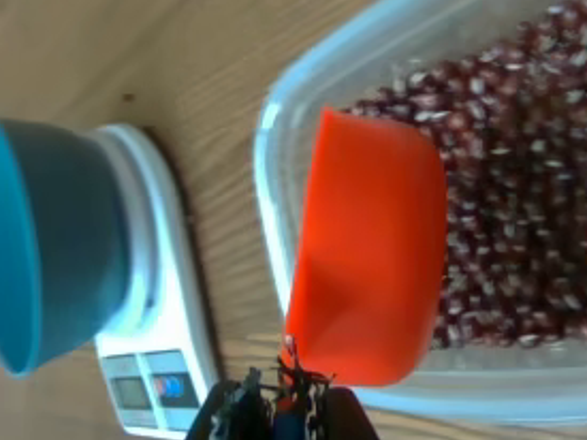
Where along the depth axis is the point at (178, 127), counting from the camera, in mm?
448 millimetres
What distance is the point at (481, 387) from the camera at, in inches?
7.5 inches
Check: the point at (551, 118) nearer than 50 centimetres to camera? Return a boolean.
true
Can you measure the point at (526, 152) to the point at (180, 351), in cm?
29.2 centimetres
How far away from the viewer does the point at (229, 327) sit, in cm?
42.8 centimetres
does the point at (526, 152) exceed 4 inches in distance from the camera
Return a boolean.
true
